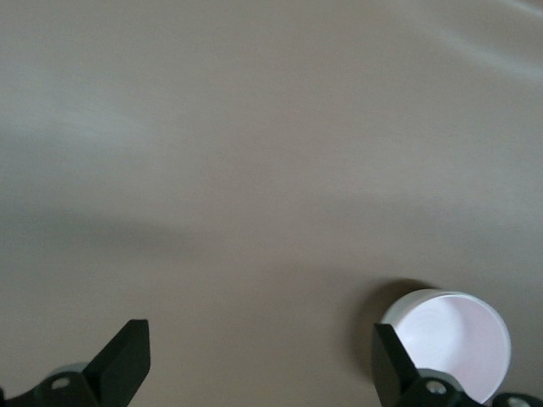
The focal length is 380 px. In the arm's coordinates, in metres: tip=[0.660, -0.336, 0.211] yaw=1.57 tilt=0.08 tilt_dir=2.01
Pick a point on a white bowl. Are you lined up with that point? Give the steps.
White bowl: pixel (451, 333)
Where the gripper would land: (258, 255)
Error right in the picture ~ 0.185 m
Error up in the picture ~ -0.080 m
Picture right, in the arm's axes = (cos(yaw), sin(yaw)) = (cos(1.57), sin(1.57)) = (0.001, 1.000)
Picture up, in the arm's axes = (-sin(yaw), cos(yaw)) = (-1.000, 0.001)
Move = error right * picture right + error up * picture up = 0.185 * (0.001, 1.000) + (-0.080) * (-1.000, 0.001) = (0.080, 0.185) m
Goal = tip + move = (0.660, -0.336) + (0.080, 0.185) = (0.740, -0.151) m
Length of the move = sqrt(0.080**2 + 0.185**2) = 0.202 m
Lined up (within 0.02 m)? 0.202 >= 0.02, so no
